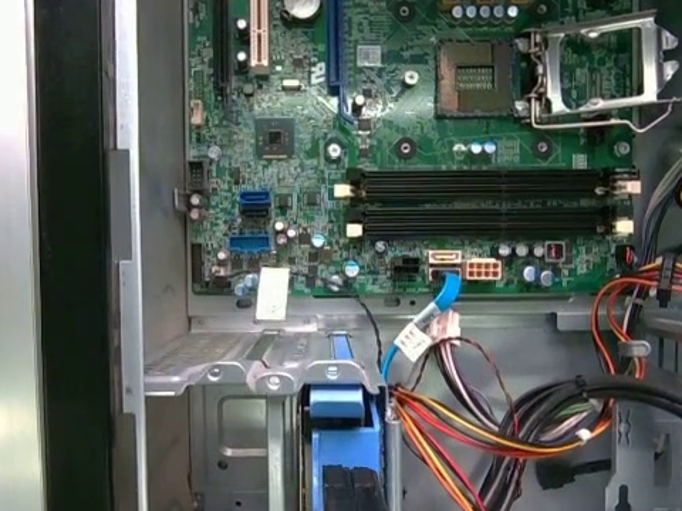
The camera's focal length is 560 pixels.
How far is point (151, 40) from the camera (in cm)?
25.9
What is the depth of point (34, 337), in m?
0.334
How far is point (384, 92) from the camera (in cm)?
30.7
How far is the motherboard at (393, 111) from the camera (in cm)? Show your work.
Actual size ≈ 22.8 cm
Edge pixels: (188, 111), (617, 111)
Size in the image = 617 - 188 = 429 px
Distance = focal length × actual size / size in the image = 560 × 22.8 / 429 = 29.8 cm
